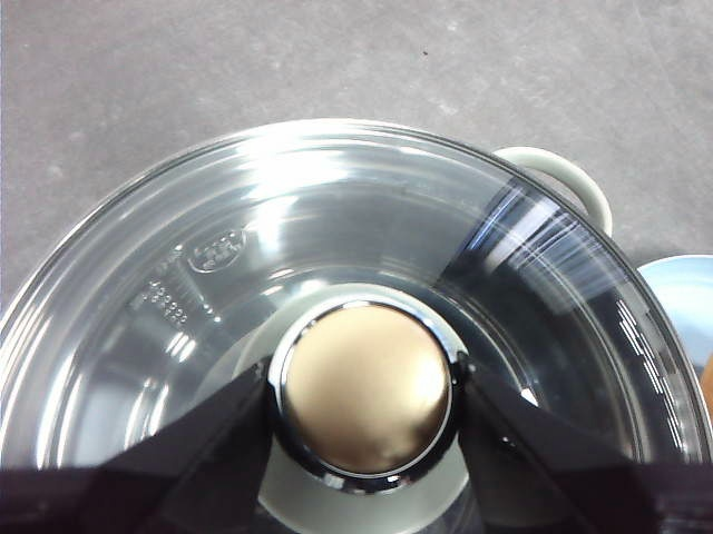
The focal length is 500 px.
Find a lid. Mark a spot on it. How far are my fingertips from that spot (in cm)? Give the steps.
Where the fingertips would meet: at (364, 369), depth ~ 13.3 cm
Lid: at (184, 278), depth ~ 19.5 cm
Ahead = object depth - fingertip depth = 19.5 - 13.3 = 6.2 cm
Right of the fingertips ~ -6.9 cm
Down from the fingertips ~ -2.3 cm
Total distance = sqrt(ahead**2 + right**2 + down**2) = sqrt(6.2**2 + (-6.9)**2 + (-2.3)**2) = 9.6 cm
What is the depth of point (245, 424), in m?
0.100
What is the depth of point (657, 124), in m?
0.406
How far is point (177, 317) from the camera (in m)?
0.197
